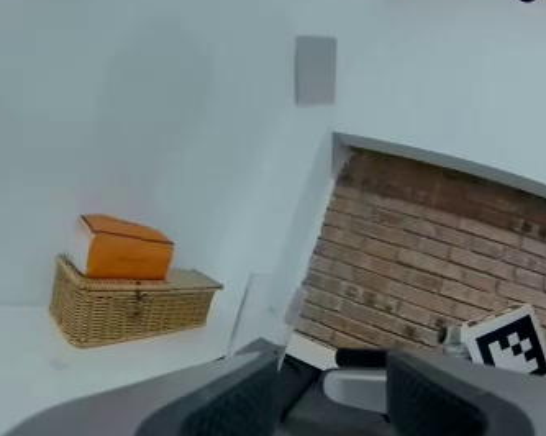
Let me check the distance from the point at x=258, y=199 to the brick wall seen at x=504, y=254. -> 0.826 m
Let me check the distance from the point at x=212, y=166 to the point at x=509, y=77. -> 0.995 m
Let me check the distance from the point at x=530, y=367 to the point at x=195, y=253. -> 0.656 m
